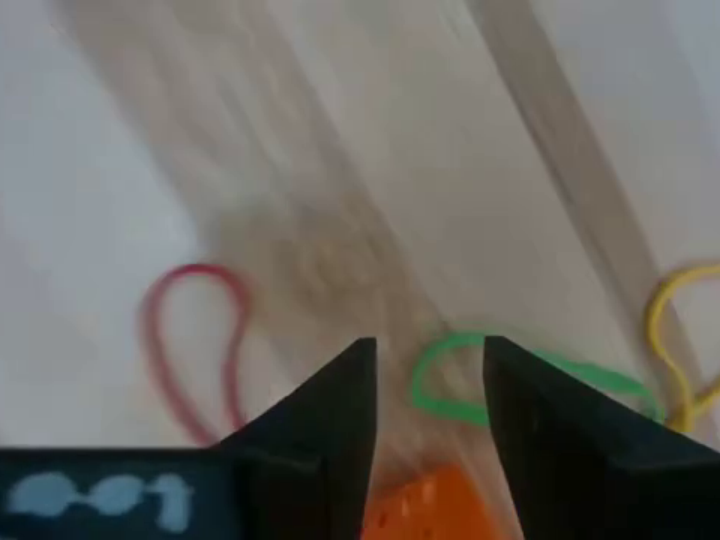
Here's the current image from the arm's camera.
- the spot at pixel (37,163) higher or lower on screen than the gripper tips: higher
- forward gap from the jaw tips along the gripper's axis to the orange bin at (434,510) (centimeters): 1.2
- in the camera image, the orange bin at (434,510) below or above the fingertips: below
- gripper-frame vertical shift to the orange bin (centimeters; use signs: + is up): -5.6
